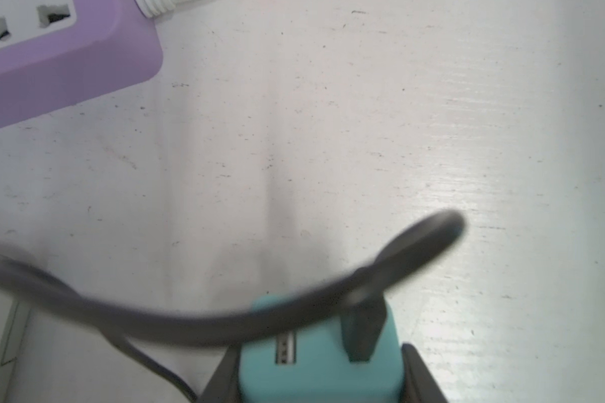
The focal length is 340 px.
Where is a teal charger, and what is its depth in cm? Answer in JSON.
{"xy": [318, 398], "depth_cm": 7.5}
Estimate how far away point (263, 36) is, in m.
0.14
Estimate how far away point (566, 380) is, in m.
0.13
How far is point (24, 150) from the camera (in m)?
0.13
